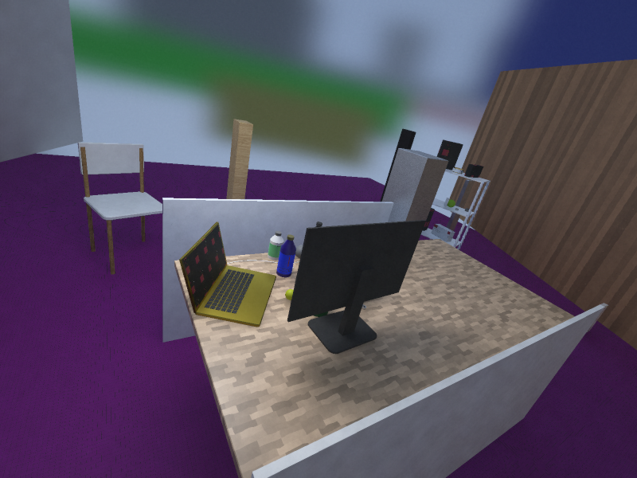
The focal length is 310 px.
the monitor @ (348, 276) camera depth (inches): 39
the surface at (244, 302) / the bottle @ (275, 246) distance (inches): 15
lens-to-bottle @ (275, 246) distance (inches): 57
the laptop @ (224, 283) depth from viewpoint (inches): 48
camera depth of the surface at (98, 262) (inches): 92
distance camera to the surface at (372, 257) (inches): 40
